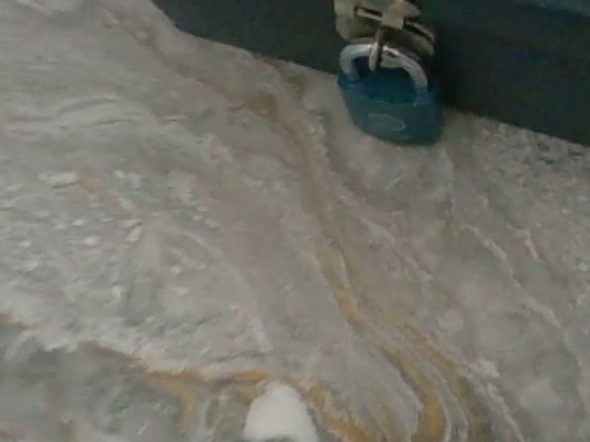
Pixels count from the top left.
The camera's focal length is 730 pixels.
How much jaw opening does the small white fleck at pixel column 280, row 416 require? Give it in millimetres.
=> About 19 millimetres
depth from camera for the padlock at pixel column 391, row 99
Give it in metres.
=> About 0.176 metres
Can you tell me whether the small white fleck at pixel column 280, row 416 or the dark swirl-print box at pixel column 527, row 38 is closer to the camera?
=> The dark swirl-print box
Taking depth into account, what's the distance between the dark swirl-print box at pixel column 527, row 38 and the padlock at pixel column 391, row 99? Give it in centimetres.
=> About 4.7 centimetres
